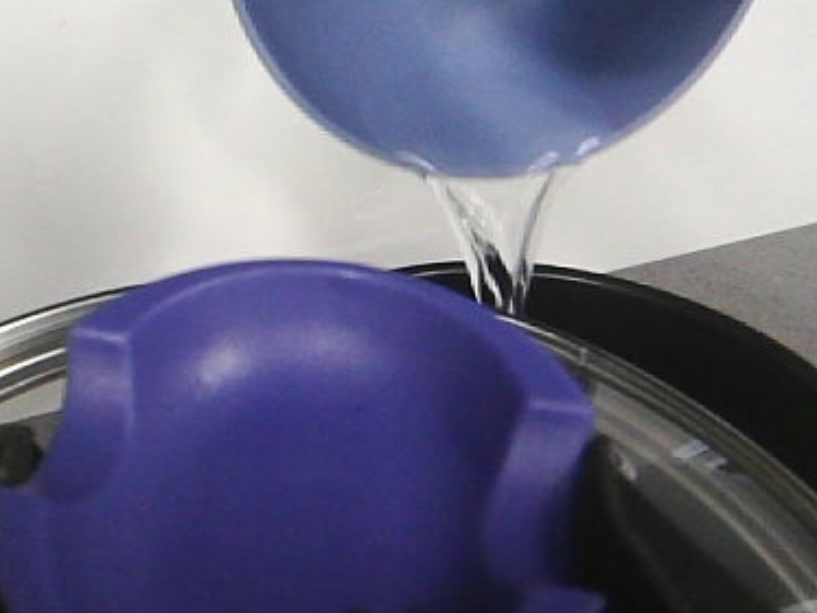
> Distance, please: fingertips to the purple knob.
6 mm from the fingertips.
